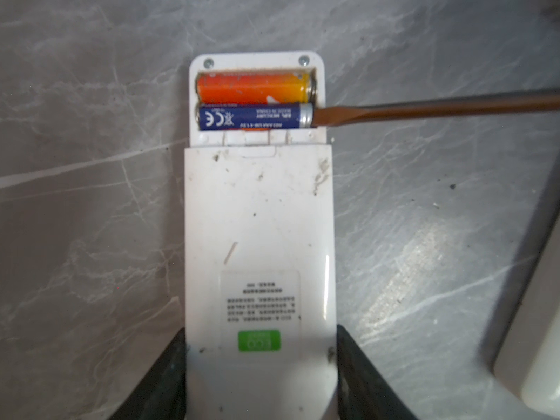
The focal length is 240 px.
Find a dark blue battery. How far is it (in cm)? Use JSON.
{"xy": [218, 116], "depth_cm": 8.9}
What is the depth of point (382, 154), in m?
0.101
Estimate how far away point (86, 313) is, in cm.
11.6
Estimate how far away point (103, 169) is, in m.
0.109
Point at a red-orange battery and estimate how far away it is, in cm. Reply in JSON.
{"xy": [220, 87], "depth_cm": 8.9}
